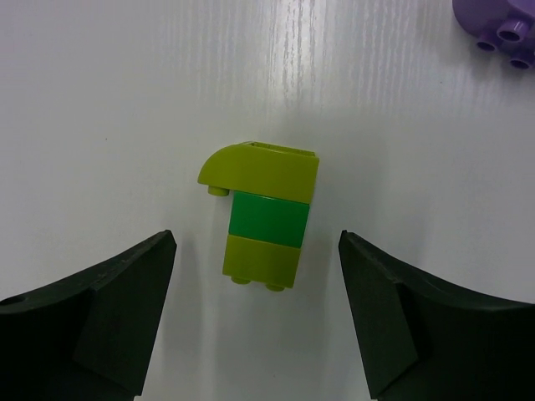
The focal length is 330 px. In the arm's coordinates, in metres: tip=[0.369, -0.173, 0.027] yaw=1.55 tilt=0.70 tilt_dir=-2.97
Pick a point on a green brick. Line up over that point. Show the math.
Green brick: pixel (273, 220)
Going straight down, the gripper lands at: (255, 241)
Offset right in the image ≈ 0.010 m
Offset up in the image ≈ 0.012 m
Image right, in the arm's axes = (cos(yaw), sin(yaw)) = (cos(1.55), sin(1.55)) = (0.021, 1.000)
Image up, in the arm's axes = (-sin(yaw), cos(yaw)) = (-1.000, 0.021)
Move = offset right * image right + offset up * image up = 0.010 * (0.021, 1.000) + 0.012 * (-1.000, 0.021) = (-0.012, 0.010) m
Target = tip + move = (0.369, -0.173) + (-0.012, 0.010) = (0.357, -0.163) m
Distance to move = sqrt((-0.012)^2 + 0.010^2) = 0.016 m
Lined up to begin with (within 0.02 m)? 0.016 < 0.02, so yes
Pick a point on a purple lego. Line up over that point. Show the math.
Purple lego: pixel (502, 24)
Going straight down, the gripper lands at: (255, 241)
Offset right in the image ≈ 0.093 m
Offset up in the image ≈ 0.086 m
Image right, in the arm's axes = (cos(yaw), sin(yaw)) = (cos(1.55), sin(1.55)) = (0.021, 1.000)
Image up, in the arm's axes = (-sin(yaw), cos(yaw)) = (-1.000, 0.021)
Move = offset right * image right + offset up * image up = 0.093 * (0.021, 1.000) + 0.086 * (-1.000, 0.021) = (-0.084, 0.095) m
Target = tip + move = (0.369, -0.173) + (-0.084, 0.095) = (0.285, -0.078) m
Distance to move = sqrt((-0.084)^2 + 0.095^2) = 0.127 m
Lined up to begin with (within 0.02 m)? 0.127 >= 0.02, so no
